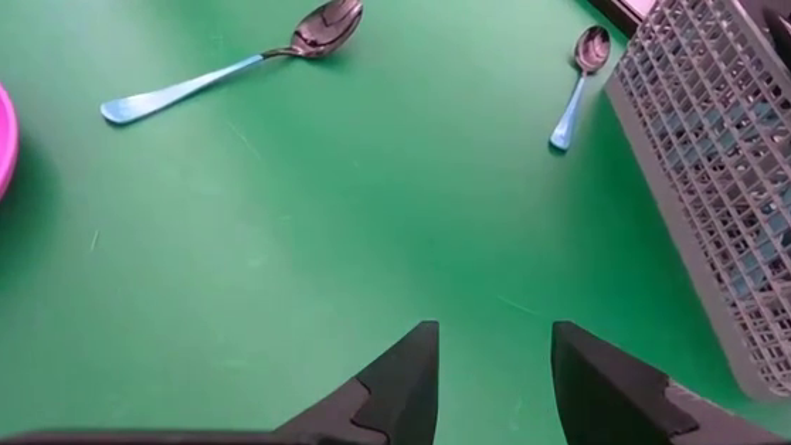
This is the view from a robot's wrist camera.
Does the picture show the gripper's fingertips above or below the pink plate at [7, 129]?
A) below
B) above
A
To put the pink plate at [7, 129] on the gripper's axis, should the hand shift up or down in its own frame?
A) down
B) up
B
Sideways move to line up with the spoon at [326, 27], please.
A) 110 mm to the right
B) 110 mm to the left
B
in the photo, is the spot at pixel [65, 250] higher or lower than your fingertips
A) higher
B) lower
A
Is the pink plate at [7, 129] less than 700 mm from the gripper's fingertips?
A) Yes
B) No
A
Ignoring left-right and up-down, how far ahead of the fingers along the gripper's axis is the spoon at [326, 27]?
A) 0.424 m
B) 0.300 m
B
